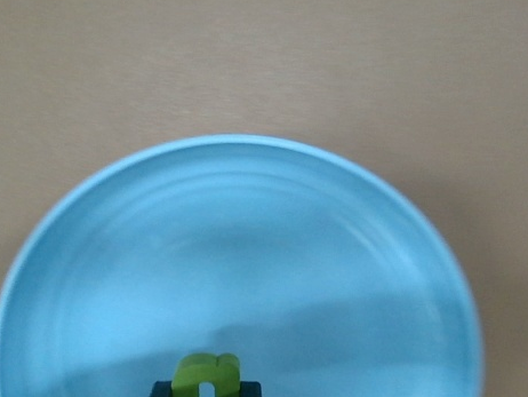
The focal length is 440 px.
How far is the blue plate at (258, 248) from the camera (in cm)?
17.3
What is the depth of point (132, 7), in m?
0.18
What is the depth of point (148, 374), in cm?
19.7
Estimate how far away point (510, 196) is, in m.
0.19
